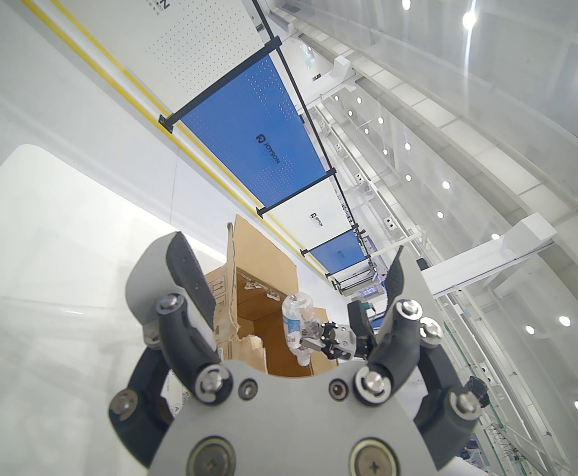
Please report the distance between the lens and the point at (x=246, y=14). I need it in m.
About 1.435 m.
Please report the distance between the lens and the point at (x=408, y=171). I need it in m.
About 7.266 m.
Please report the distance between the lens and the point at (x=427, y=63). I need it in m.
About 5.789 m.
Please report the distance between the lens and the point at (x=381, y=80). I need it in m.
About 7.116 m.
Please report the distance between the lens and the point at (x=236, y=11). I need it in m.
About 1.410 m.
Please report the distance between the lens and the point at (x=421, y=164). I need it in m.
About 6.937 m.
